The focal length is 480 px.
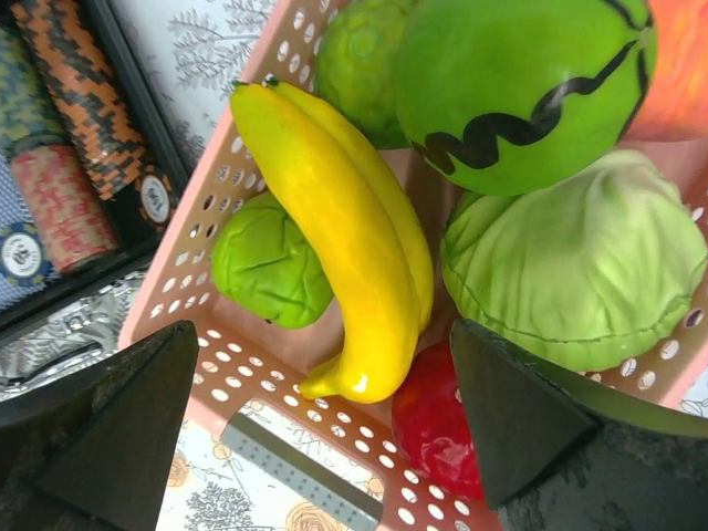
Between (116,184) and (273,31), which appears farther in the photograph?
(116,184)

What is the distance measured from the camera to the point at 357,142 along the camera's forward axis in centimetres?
20.3

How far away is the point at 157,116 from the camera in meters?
0.263

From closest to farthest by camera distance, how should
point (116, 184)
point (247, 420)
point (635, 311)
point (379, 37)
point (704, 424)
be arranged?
point (704, 424)
point (635, 311)
point (379, 37)
point (247, 420)
point (116, 184)

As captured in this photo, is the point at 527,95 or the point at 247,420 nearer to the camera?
the point at 527,95

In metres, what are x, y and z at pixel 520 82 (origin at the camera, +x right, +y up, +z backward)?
(0.046, 0.051, -0.137)

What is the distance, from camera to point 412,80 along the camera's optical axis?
0.160 metres

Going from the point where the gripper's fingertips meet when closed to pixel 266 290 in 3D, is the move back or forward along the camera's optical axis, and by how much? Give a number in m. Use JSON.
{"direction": "forward", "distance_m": 0.071}

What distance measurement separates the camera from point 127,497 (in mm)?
97

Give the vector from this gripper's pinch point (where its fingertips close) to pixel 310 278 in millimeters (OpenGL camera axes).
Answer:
(-11, 14, -75)

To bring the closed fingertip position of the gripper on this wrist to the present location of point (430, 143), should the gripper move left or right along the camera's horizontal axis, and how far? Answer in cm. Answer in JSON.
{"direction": "right", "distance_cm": 3.6}

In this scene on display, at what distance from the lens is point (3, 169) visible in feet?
0.930

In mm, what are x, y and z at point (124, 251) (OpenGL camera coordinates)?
(-135, 8, -273)

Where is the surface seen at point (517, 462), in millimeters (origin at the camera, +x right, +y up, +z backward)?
(34, -41, -101)

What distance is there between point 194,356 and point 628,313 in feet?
0.494

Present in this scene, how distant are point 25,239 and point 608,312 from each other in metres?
0.313

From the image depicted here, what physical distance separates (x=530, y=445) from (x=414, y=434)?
12.5 centimetres

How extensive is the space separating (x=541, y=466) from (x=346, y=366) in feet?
0.443

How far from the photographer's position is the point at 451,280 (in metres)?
0.213

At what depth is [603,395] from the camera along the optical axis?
8.8cm

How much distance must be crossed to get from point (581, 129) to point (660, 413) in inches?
3.62

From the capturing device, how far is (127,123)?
0.257 meters

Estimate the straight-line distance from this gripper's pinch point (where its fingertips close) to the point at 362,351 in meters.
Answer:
0.062

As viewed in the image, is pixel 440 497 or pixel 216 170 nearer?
pixel 216 170

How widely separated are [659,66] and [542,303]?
0.315 feet

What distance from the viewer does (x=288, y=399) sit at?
0.253 metres

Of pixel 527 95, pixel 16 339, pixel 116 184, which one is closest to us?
pixel 527 95
